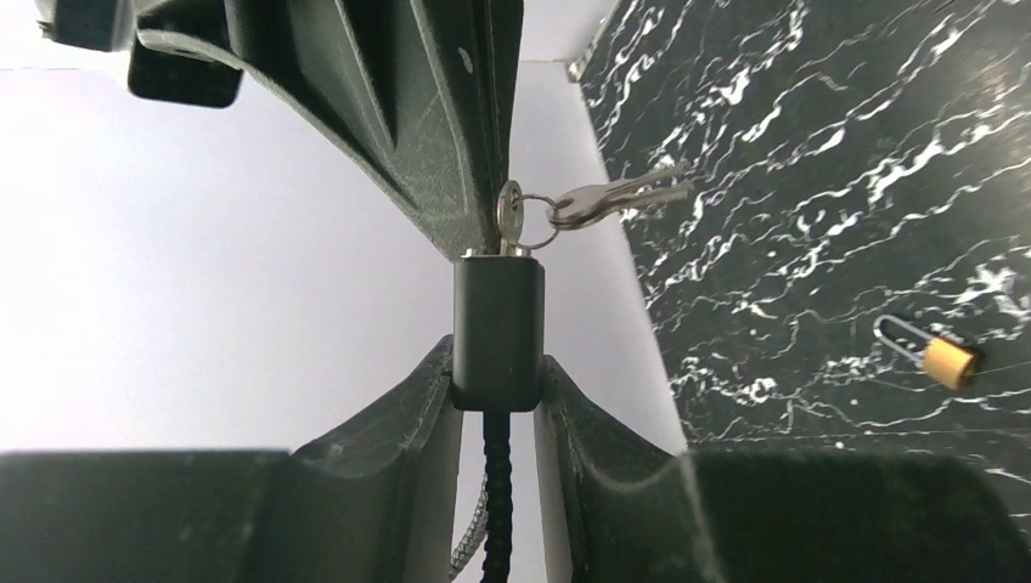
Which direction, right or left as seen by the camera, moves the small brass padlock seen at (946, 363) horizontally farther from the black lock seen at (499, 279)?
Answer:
right
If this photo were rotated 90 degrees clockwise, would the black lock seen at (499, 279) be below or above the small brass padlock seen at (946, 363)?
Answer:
above
